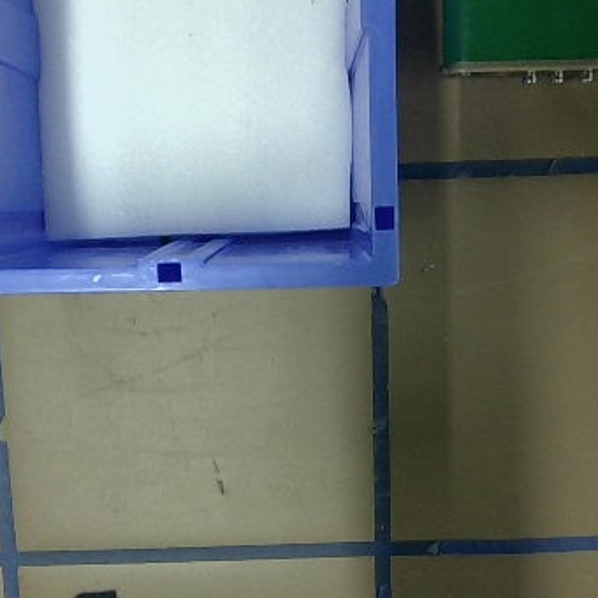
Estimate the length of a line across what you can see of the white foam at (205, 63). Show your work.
Real span ≈ 15.4 cm
Endpoints: (42, 66), (343, 61)
Span in the image = √((343 - 42)² + (66 - 61)²) = 301 px
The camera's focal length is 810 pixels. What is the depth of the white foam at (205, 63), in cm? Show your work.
Distance from the camera = focal length × real span / span in the image = 810 × 15.4 / 301 = 41.4 cm
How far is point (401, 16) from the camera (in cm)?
45.7
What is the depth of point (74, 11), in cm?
41.1
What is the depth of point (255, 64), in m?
0.412
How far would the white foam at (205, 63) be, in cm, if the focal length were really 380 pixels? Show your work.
Distance from the camera = focal length × real span / span in the image = 380 × 15.4 / 301 = 19.4 cm
